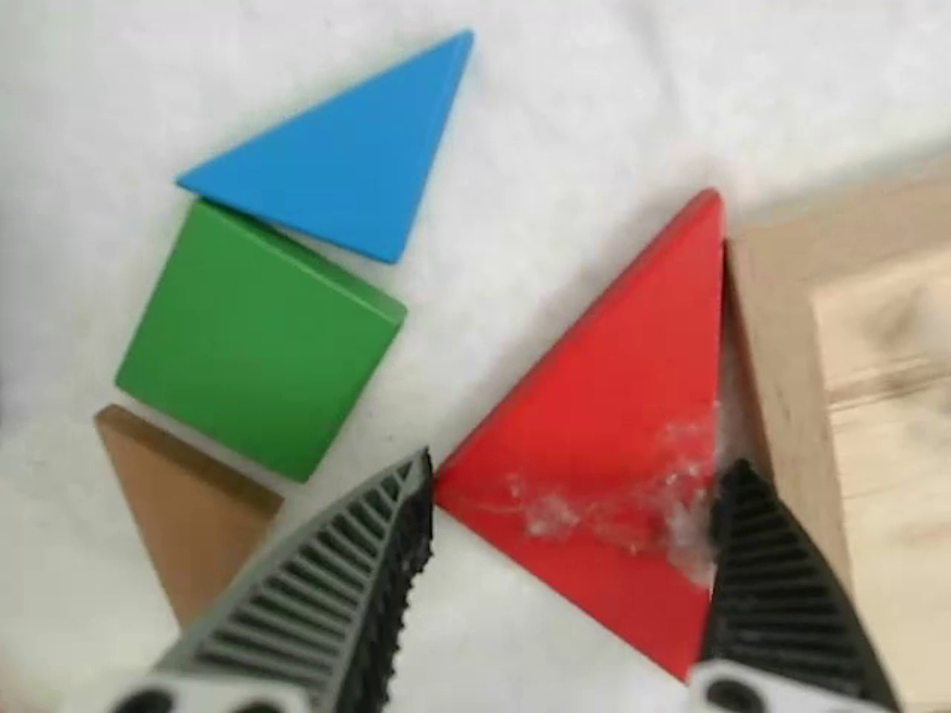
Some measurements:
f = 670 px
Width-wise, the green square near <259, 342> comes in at 3.4 cm.
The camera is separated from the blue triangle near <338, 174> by 9.4 cm.
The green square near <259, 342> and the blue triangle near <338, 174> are 2.8 cm apart.
